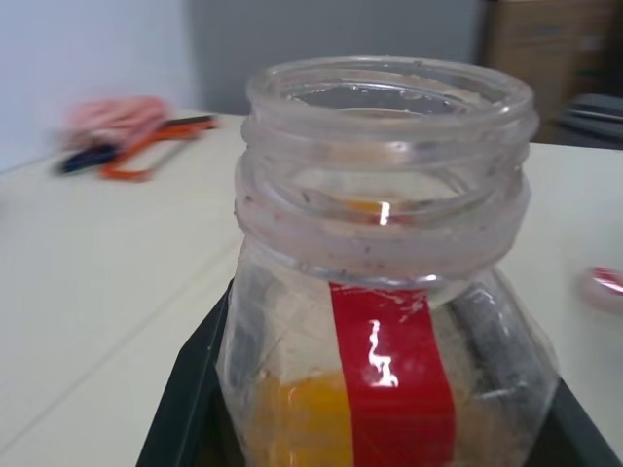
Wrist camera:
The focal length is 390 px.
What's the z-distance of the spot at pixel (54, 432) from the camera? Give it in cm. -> 19.7 cm
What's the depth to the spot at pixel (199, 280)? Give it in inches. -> 11.8 in
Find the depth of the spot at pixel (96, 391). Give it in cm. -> 21.8 cm
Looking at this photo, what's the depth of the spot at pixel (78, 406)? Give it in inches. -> 8.3 in
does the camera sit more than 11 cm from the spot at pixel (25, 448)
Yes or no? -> yes
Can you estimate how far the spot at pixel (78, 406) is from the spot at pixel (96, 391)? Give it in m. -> 0.011 m
